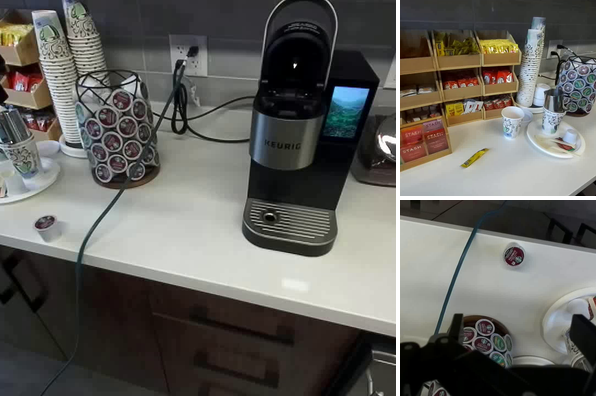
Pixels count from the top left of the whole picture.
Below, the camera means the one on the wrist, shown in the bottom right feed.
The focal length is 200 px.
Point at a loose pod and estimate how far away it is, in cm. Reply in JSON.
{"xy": [514, 256], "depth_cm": 41.8}
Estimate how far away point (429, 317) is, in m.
0.534
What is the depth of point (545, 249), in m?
0.418
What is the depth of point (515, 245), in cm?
40.4
